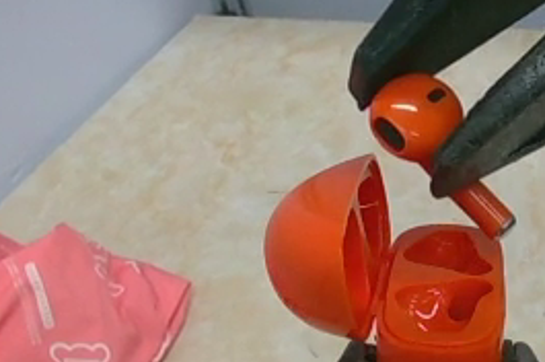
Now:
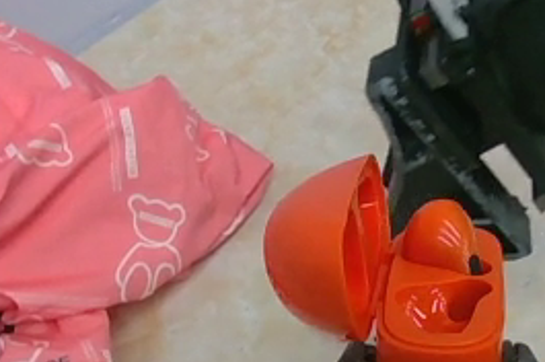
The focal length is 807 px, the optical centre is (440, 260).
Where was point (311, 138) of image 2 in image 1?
[224, 249]
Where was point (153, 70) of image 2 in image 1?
[57, 219]
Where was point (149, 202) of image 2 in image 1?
[71, 348]
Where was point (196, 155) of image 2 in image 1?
[110, 291]
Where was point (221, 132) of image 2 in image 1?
[133, 264]
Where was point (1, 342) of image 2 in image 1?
out of view
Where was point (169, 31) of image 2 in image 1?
[71, 176]
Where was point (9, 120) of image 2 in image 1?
out of view
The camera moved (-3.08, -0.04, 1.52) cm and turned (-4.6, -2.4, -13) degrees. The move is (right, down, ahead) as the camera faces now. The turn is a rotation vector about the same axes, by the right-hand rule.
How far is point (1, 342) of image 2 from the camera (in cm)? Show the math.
Match in image 1: out of view, so can't triangulate
Estimated depth ≈ 41.0 cm
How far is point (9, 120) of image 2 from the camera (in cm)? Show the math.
Match in image 1: out of view, so can't triangulate
Estimated depth ≈ 47.5 cm
